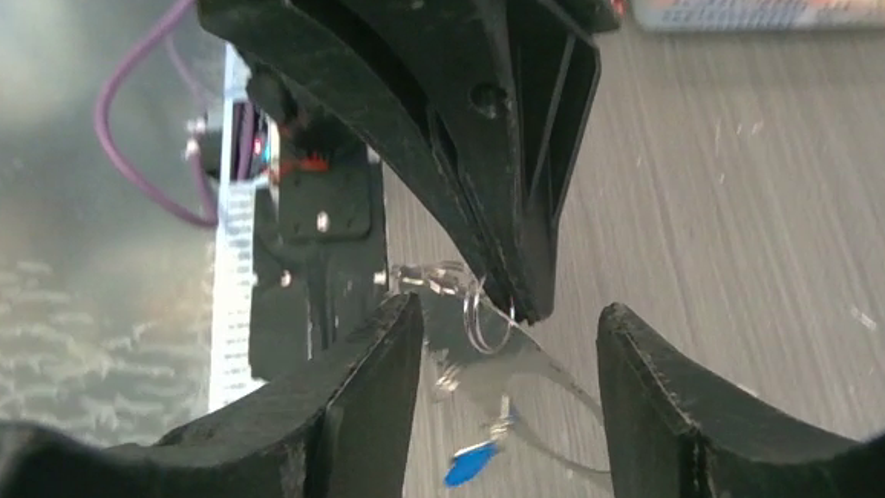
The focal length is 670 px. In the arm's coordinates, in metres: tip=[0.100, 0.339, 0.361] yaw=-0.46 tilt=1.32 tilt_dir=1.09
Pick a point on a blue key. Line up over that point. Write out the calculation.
Blue key: pixel (472, 460)
Where the gripper would land: (462, 472)
Offset right in the picture ~ 0.006 m
Offset up in the picture ~ 0.008 m
Picture right, in the arm's axes = (cos(yaw), sin(yaw)) = (cos(-0.46), sin(-0.46)) = (0.896, -0.444)
Picture up, in the arm's axes = (-sin(yaw), cos(yaw)) = (0.444, 0.896)
Move = offset right * picture right + offset up * picture up = 0.006 * (0.896, -0.444) + 0.008 * (0.444, 0.896) = (0.009, 0.005) m
Goal = tip + move = (0.100, 0.339) + (0.009, 0.005) = (0.109, 0.344) m
Distance to move = sqrt(0.009**2 + 0.005**2) = 0.010 m
Lined up before the move (within 0.02 m)? 0.010 < 0.02, so yes
